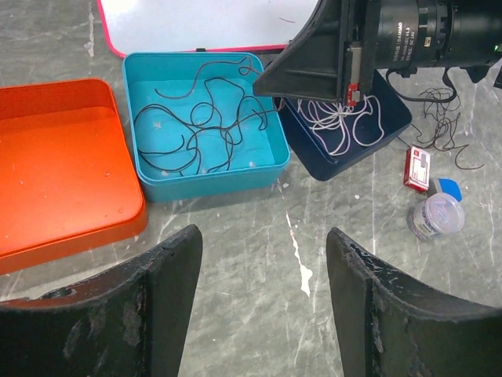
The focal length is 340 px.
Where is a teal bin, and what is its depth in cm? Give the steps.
Pixel: (210, 144)
Opposite edges: (131, 129), (275, 111)
Size in the image = √((275 − 131)² + (129 − 111)²) = 145 px
Real size ≈ 19.2 cm
Distance from the camera = focal length × real size ÷ size in the image = 340 × 19.2 ÷ 145 = 45.0 cm
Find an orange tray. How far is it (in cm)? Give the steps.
Pixel: (46, 200)
Opposite edges: (30, 85), (48, 260)
Size in the image = √((48 − 30)² + (260 − 85)²) = 176 px
Real size ≈ 19.3 cm
Distance from the camera = focal length × real size ÷ size in the image = 340 × 19.3 ÷ 176 = 37.3 cm
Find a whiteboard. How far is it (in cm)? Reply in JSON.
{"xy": [147, 25], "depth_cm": 45.0}
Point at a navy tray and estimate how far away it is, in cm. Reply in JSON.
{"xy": [325, 166], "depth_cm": 46.5}
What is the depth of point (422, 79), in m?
0.66
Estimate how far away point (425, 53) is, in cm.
26.5
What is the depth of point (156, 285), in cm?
9.2
